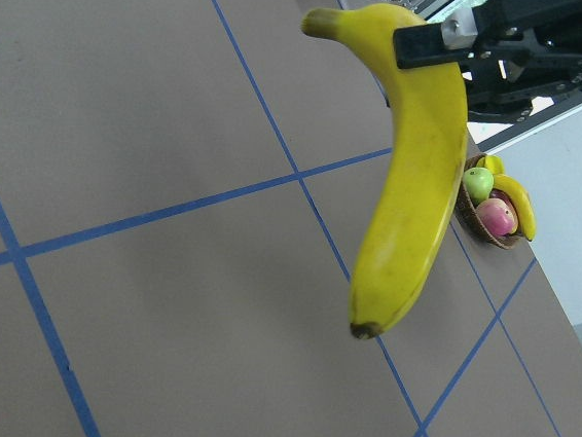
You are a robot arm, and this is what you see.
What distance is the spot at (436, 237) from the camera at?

25.0 cm

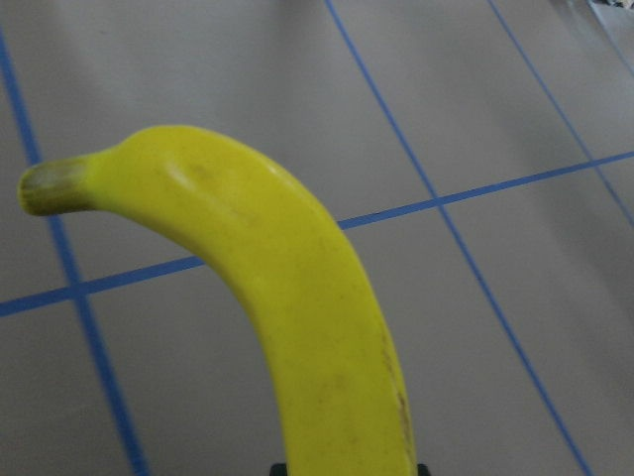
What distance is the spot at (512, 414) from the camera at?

45.7 cm

